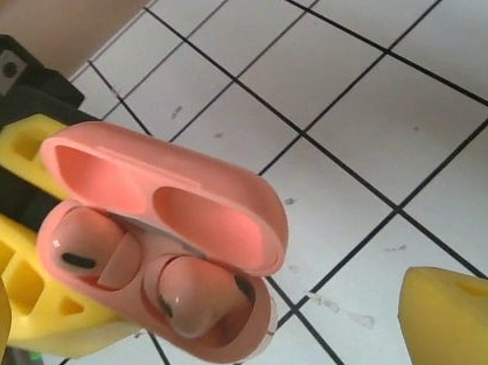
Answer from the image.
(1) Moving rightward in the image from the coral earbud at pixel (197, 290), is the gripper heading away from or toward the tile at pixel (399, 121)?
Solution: Toward
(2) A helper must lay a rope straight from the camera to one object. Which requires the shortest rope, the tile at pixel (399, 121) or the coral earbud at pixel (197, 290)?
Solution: The coral earbud
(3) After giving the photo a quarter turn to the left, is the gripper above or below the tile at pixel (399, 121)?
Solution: Below
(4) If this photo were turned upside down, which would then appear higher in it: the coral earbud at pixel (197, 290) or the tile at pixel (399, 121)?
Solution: The coral earbud
